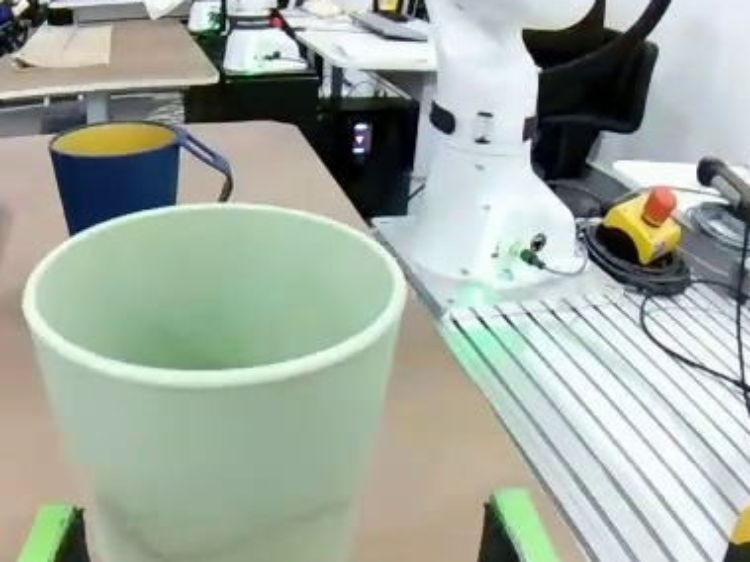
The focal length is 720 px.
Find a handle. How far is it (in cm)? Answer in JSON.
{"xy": [190, 141], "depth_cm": 41.6}
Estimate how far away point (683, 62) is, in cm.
254.9
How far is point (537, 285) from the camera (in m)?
0.754
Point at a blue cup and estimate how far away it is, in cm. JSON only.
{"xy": [115, 171], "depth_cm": 37.8}
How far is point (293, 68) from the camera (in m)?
1.701
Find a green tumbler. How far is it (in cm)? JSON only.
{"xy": [216, 339], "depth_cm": 21.1}
